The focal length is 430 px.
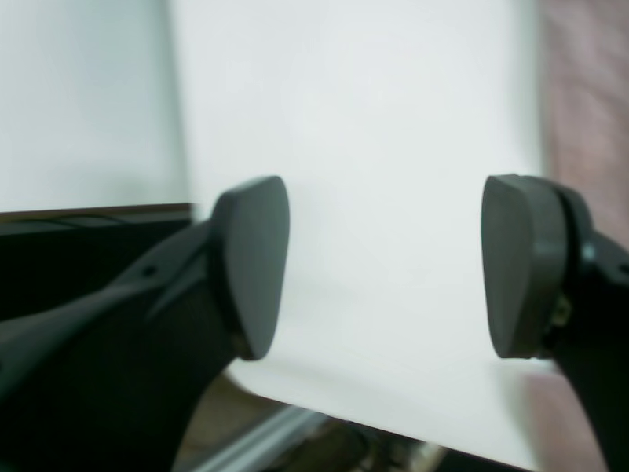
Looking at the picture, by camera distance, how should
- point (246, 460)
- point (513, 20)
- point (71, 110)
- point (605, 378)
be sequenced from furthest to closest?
point (246, 460)
point (71, 110)
point (513, 20)
point (605, 378)

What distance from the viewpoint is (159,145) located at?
1.794ft

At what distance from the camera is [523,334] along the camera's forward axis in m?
0.080

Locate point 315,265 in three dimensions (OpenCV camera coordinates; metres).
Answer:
(0.002, 0.020, 0.296)

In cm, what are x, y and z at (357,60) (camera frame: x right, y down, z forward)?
(2.7, -10.7, 25.7)

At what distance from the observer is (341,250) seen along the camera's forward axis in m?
0.280

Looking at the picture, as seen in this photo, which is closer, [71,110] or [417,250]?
[417,250]

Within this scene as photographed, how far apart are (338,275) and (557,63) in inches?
7.00

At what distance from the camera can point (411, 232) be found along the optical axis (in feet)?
0.806

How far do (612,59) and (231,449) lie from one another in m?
0.708

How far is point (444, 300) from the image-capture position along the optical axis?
9.31 inches

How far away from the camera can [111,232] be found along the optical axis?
125.4 cm

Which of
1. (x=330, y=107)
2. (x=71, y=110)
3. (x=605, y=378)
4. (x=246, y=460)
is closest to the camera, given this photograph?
(x=605, y=378)

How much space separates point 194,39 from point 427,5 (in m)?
0.194

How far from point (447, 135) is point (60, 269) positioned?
3.626 ft

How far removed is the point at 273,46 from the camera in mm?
299

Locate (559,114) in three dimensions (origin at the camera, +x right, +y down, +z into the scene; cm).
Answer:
(11.6, -5.8, 18.4)

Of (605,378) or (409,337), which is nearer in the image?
(605,378)

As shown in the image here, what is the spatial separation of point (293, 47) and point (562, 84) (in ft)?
0.575

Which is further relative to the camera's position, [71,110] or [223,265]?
[71,110]

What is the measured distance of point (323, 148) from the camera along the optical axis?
28.1cm

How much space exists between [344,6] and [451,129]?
10.6 cm

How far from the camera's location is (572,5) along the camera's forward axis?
176 mm
